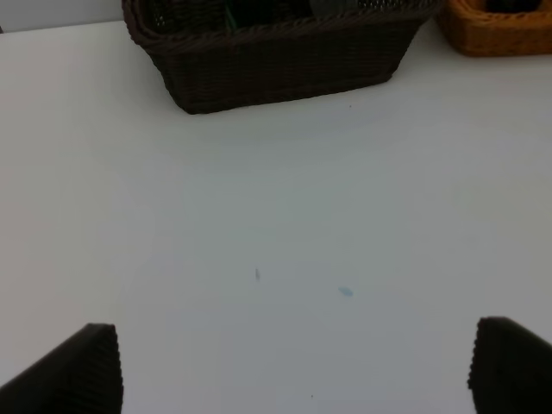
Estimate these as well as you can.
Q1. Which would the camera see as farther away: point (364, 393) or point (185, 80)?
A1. Point (185, 80).

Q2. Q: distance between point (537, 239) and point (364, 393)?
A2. 21.6 cm.

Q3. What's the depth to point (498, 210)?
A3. 48.4 cm.

